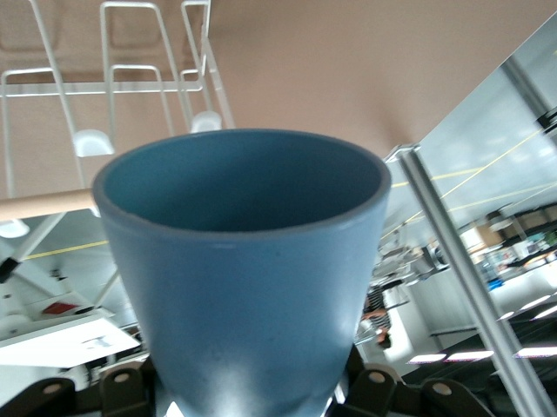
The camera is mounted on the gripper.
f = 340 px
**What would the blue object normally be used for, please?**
Holding drinks or other contents

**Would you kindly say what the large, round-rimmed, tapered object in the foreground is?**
A blue cup

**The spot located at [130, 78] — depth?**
approx. 35.9 cm

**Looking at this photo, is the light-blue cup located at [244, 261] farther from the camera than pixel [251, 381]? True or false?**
false

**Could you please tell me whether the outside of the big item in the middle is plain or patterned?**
Plain and smooth

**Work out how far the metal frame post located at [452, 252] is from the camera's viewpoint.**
approx. 76.0 cm

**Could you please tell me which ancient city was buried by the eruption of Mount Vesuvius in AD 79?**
The Roman city of Pompeii was buried by the eruption.

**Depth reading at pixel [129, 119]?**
approx. 41.4 cm

